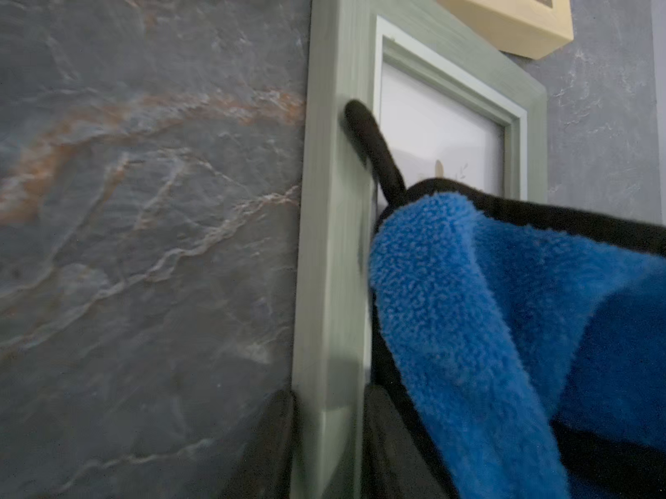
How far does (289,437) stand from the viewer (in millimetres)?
76

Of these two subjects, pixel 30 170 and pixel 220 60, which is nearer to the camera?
pixel 30 170

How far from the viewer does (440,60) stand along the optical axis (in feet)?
0.386

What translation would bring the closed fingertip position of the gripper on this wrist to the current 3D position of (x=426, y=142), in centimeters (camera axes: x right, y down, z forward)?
(4.6, -9.3, 2.6)

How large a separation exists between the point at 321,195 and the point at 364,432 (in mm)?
70

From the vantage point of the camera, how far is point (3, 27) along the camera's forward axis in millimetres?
57

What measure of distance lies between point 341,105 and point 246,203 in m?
0.042

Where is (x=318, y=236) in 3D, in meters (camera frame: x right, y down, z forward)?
(-0.005, -0.004, 0.086)

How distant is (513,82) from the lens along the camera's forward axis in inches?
5.77

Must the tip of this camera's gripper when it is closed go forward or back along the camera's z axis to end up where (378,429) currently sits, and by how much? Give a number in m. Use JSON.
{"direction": "back", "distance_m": 0.021}

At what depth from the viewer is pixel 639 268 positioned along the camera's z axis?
0.270ft

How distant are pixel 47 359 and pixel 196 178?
0.053 meters

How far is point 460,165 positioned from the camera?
134 mm

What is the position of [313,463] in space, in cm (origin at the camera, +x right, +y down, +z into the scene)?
(-0.6, 5.7, 8.0)

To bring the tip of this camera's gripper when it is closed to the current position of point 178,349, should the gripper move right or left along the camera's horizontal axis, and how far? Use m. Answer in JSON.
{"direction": "left", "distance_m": 0.037}

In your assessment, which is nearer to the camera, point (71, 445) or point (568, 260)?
point (71, 445)

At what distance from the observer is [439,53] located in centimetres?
11.7

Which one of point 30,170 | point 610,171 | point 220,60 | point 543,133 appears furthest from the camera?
point 610,171

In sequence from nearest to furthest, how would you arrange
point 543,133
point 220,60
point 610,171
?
point 220,60
point 543,133
point 610,171

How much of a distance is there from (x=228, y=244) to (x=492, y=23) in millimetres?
157

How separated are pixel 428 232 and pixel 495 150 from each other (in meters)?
0.100

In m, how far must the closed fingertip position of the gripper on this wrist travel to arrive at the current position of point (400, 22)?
0.132

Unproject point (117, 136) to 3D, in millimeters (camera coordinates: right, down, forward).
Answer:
(-55, -27, 68)

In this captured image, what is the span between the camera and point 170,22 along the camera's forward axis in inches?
2.89

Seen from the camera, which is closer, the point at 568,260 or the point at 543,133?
the point at 568,260

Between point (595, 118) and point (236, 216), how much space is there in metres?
0.267

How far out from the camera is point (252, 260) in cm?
8.5
